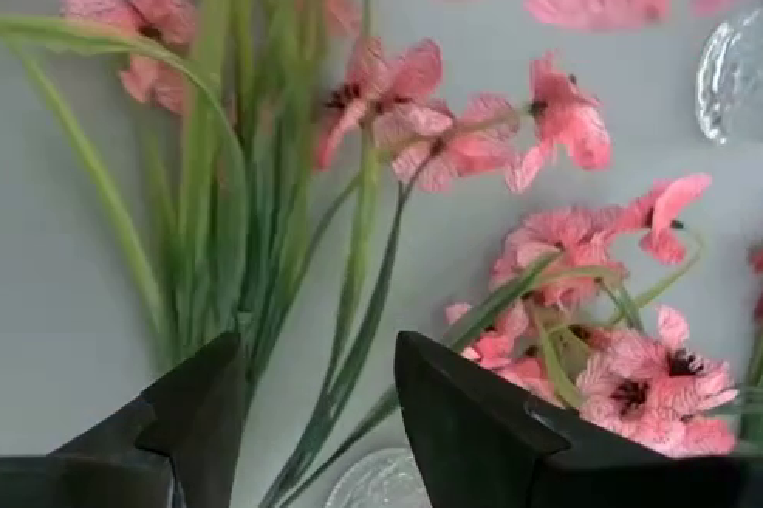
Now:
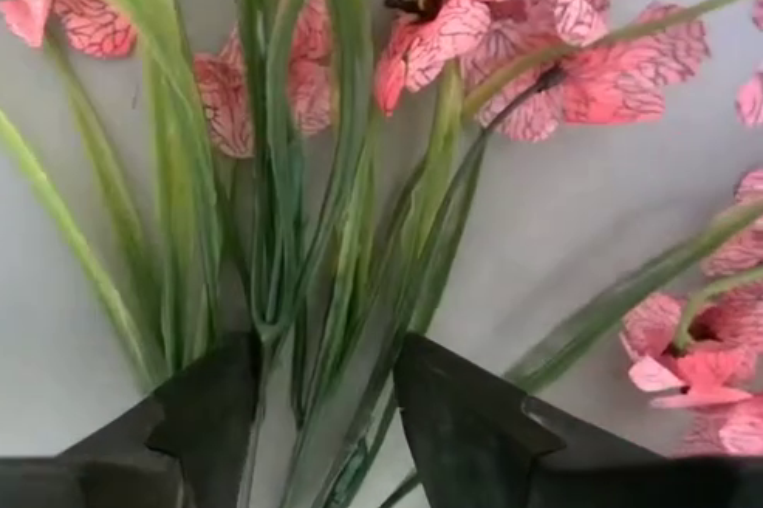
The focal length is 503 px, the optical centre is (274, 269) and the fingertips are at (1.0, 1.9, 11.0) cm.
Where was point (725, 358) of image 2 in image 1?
[499, 341]
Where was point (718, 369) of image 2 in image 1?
[496, 347]
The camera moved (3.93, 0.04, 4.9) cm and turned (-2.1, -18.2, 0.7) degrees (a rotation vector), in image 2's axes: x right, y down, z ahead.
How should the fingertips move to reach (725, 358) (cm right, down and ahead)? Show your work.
Match in image 1: (499, 341)
Lens distortion: small
With the camera's turn undone = (499, 341) rotated by (2.1, 18.2, -0.7) degrees = (731, 332)
Shift in y = 332 - 358 = -26 px
Pixels from centre = 332 - 269 = 63 px
Depth = (focal length · move down - pixels from centre · move ahead) / shift = (503 · 0.04 - 63 · 4.9) / (-26) = (20.12 - 308.7) / (-26) = -288.58 / (-26) = 11.1 cm
Right of the camera ≈ 10.1 cm
Down from the camera ≈ 2.0 cm
From the fingertips = (right, down, depth) - fingertips = (10.1, 2.0, 11.1) - (1.0, 1.9, 11.0) = (9.1, 0.1, 0.1) cm
If I closed now, would that point be between the fingertips? no
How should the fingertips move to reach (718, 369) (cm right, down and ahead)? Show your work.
Match in image 1: (496, 347)
Lens distortion: small
With the camera's turn undone = (496, 347) rotated by (2.1, 18.2, -0.7) degrees = (726, 339)
Shift in y = 339 - 369 = -30 px
Pixels from centre = 339 - 269 = 70 px
Depth = (focal length · move down - pixels from centre · move ahead) / shift = (503 · 0.04 - 70 · 4.9) / (-30) = (20.12 - 343) / (-30) = -322.88 / (-30) = 10.8 cm
Right of the camera ≈ 9.7 cm
Down from the camera ≈ 2.2 cm
From the fingertips = (right, down, depth) - fingertips = (9.7, 2.2, 10.8) - (1.0, 1.9, 11.0) = (8.7, 0.3, -0.2) cm
If I closed now, would that point be between the fingertips? no
